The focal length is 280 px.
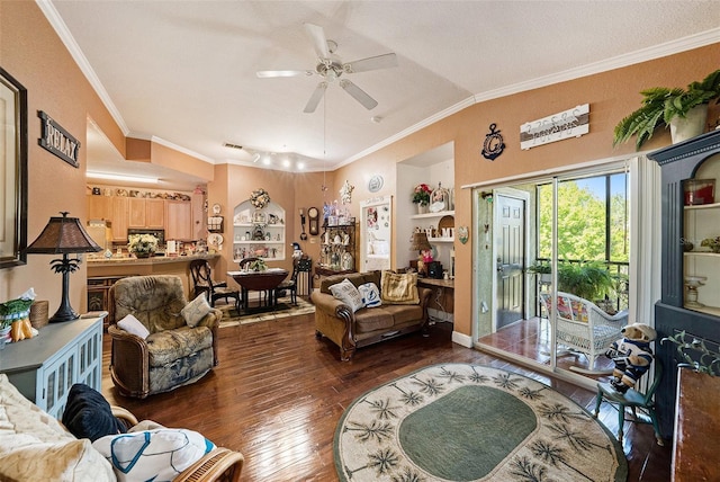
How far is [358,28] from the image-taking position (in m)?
2.07

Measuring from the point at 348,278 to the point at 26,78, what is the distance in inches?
125

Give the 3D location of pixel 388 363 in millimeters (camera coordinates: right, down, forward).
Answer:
(309, 1315, 2969)

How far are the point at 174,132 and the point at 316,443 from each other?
4484 millimetres

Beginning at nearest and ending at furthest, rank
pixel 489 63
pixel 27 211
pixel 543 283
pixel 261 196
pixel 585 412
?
pixel 27 211 → pixel 585 412 → pixel 489 63 → pixel 543 283 → pixel 261 196

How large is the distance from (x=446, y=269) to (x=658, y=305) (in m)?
2.48

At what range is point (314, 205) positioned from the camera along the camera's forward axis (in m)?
6.38

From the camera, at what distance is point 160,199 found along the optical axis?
6.55 metres

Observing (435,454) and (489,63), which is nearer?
(435,454)

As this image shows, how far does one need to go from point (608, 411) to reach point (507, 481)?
1249mm

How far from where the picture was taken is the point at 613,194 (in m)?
2.54

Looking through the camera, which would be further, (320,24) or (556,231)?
(556,231)

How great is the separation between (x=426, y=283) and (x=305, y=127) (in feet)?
9.26

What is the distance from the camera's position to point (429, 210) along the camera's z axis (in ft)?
14.4

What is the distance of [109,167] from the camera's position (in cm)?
486

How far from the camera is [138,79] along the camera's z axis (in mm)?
2732

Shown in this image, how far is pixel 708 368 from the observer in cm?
136

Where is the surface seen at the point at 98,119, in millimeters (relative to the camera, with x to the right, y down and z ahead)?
(-2783, -1287, 2932)

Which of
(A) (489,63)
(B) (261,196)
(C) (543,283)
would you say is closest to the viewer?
(A) (489,63)

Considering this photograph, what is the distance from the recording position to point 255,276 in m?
4.63

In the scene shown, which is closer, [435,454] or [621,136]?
[435,454]

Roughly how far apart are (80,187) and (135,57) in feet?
4.15

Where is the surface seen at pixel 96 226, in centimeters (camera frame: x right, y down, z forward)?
(-465, -25, 486)
